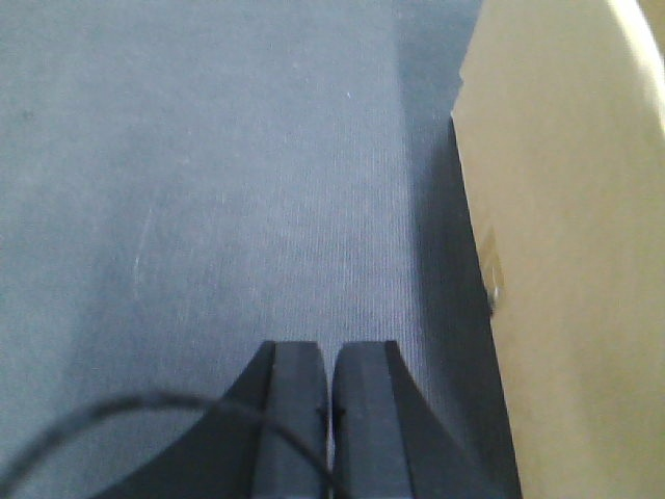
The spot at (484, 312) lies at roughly 34.4 cm from the camera.
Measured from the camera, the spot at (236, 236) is 36.5 cm away.
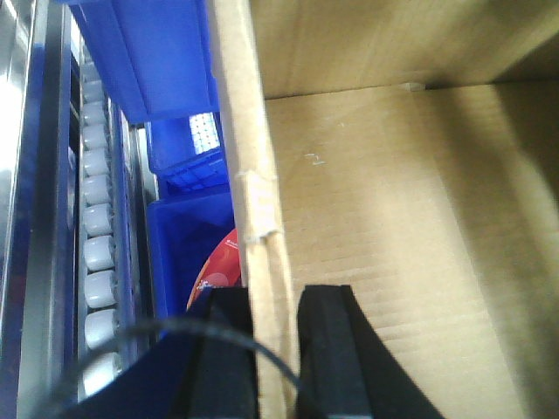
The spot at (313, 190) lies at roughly 31.8 cm from the camera.
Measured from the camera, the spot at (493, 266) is 30.6 cm away.
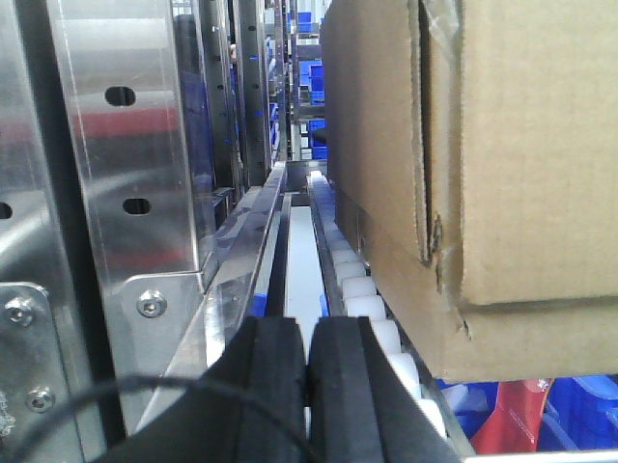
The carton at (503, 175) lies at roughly 17.7 cm from the camera.
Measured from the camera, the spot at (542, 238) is 18.8 cm away.
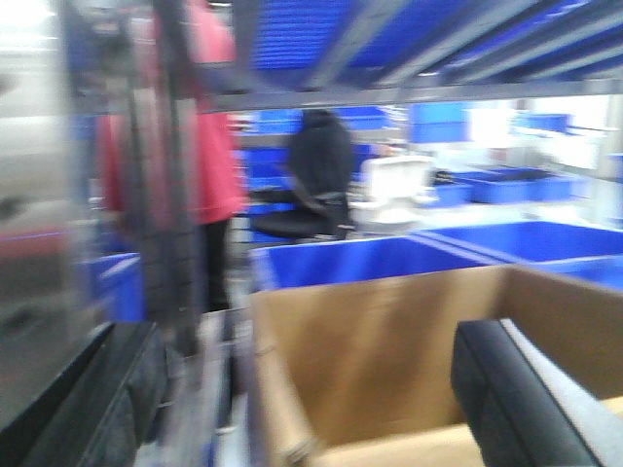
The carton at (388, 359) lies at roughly 58.2 cm from the camera.
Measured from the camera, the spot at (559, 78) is 98.4 cm away.
